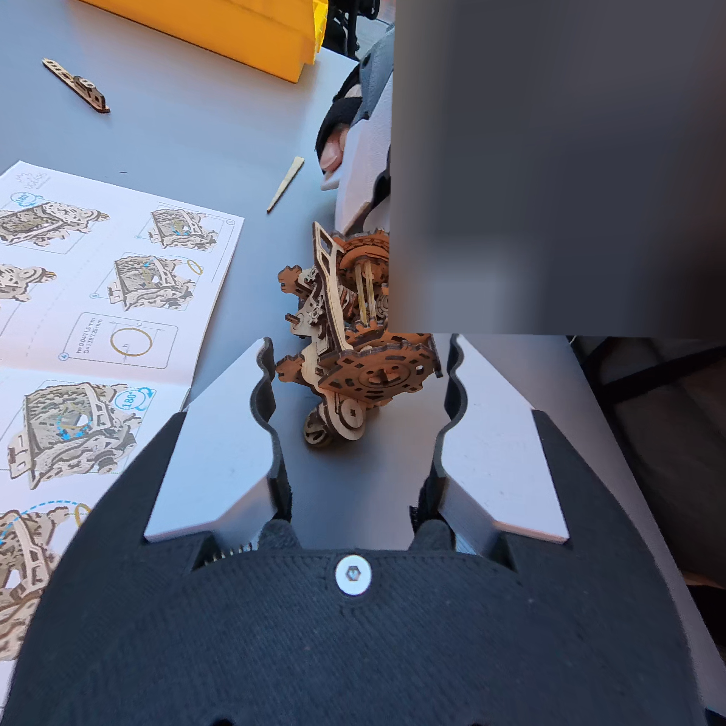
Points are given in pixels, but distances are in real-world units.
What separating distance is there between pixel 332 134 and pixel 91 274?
0.558ft

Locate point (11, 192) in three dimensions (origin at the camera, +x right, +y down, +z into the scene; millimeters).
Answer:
(-218, -106, 189)

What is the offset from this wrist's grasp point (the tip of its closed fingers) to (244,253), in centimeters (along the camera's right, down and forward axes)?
(-8.6, -6.5, 7.0)

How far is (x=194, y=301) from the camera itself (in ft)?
0.597

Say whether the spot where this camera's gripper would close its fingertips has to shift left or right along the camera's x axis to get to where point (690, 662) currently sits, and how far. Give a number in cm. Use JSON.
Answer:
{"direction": "right", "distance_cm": 4.8}

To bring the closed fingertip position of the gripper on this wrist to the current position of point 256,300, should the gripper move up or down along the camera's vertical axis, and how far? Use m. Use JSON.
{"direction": "up", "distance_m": 0.028}

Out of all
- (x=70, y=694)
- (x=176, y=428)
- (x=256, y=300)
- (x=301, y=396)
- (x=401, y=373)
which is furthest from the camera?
(x=256, y=300)

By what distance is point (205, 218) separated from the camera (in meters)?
0.229

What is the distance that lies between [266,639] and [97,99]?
396mm

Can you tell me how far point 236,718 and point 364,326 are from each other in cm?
11.6

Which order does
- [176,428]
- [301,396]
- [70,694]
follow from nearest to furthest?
[70,694], [176,428], [301,396]

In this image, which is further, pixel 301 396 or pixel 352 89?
pixel 352 89

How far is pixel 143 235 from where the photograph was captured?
20.1 cm

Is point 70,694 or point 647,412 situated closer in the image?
point 70,694

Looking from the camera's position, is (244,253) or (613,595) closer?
(613,595)

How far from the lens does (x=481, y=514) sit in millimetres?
63

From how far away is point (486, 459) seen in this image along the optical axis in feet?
0.243

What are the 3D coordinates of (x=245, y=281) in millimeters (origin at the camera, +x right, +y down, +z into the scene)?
(-81, -56, 209)

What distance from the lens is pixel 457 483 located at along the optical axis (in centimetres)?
6.8

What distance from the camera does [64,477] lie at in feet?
0.396

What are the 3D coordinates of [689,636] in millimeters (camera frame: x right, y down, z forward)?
(182, 153, 170)

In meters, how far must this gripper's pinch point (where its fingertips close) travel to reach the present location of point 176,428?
0.092

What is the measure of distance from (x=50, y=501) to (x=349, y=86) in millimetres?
282

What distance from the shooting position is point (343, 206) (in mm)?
171

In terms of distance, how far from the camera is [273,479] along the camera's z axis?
71mm

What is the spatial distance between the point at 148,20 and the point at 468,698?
0.617 meters

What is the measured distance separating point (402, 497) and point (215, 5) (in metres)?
0.550
